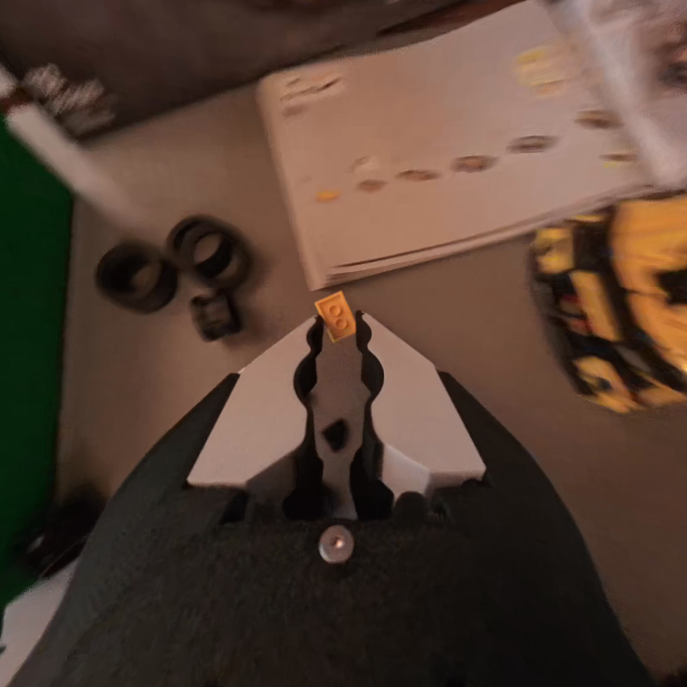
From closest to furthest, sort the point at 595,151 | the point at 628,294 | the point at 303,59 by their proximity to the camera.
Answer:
the point at 628,294 < the point at 595,151 < the point at 303,59

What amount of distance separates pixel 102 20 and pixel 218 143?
3.22 inches

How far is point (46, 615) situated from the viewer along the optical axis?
166 mm

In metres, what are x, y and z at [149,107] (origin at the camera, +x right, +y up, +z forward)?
(-0.153, 0.186, 0.227)

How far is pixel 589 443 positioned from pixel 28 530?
337mm

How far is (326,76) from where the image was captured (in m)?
0.24

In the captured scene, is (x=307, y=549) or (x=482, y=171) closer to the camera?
(x=307, y=549)

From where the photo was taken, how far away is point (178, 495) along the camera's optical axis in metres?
0.06

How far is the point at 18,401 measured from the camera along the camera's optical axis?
161mm

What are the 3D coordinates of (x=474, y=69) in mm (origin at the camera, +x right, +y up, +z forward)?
(107, 224, 236)

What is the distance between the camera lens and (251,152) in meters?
0.23

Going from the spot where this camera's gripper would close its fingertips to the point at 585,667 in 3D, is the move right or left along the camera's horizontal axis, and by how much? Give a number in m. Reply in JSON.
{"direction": "right", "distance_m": 0.032}

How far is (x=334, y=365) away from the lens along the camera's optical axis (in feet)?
0.65

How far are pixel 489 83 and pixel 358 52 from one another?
0.12 meters

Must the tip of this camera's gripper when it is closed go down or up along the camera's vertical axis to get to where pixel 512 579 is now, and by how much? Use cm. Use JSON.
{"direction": "down", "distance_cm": 5.2}

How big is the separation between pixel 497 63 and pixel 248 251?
253 mm

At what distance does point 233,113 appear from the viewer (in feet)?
0.78

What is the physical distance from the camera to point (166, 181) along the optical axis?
0.23 meters

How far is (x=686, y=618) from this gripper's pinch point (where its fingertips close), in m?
0.26

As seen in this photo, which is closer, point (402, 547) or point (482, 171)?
point (402, 547)

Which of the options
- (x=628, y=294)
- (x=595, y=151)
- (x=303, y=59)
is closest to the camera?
(x=628, y=294)

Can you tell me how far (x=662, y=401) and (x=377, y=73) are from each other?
0.31 metres

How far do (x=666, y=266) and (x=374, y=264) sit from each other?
161 mm

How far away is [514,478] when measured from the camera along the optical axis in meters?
0.06

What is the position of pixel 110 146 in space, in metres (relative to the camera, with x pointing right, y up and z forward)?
(-0.187, 0.158, 0.231)

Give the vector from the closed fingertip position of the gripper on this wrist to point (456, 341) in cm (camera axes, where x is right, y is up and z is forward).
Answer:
(7.9, -1.3, 4.8)

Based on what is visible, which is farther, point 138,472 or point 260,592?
point 138,472
